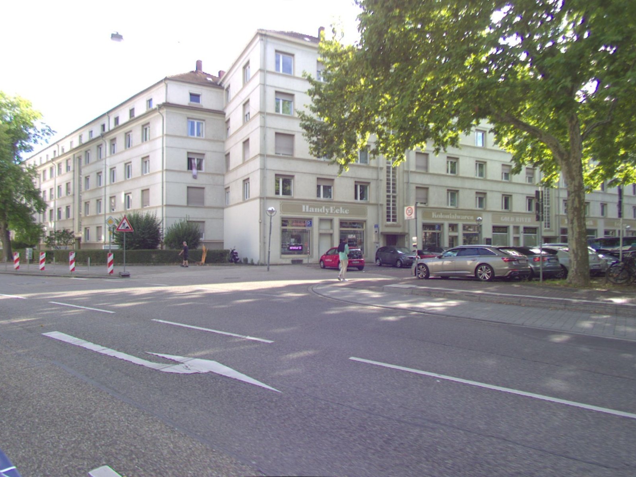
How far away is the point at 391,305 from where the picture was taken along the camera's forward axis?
10.2m

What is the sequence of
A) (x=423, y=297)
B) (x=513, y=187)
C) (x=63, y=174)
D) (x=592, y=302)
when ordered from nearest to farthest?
(x=592, y=302), (x=423, y=297), (x=513, y=187), (x=63, y=174)

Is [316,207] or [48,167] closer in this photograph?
[316,207]

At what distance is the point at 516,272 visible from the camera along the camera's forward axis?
50.2 feet

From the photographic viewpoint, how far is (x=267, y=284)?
50.1ft

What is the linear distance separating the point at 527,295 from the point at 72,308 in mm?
12046

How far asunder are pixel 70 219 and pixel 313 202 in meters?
36.9

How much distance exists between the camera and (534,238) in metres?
44.3

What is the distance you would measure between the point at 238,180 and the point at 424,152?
16.8 m

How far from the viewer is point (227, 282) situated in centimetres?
1589

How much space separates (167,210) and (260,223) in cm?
1044

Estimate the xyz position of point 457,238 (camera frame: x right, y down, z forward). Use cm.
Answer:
(1305, -2, 3836)

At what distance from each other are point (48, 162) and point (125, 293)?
5796 cm

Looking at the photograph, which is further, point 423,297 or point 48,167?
point 48,167

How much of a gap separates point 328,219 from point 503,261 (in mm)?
17024

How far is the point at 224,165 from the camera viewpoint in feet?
119

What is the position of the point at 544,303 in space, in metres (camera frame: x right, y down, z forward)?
(5.78, 1.61, 10.61)

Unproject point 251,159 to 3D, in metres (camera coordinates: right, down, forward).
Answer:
(-5.10, -5.79, 29.74)

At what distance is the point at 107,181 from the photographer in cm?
4157

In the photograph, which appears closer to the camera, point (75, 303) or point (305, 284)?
point (75, 303)

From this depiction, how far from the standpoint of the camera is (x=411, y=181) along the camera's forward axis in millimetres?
35466

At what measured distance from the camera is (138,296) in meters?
11.5

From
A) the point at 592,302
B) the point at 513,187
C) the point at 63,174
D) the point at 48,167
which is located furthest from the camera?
the point at 48,167
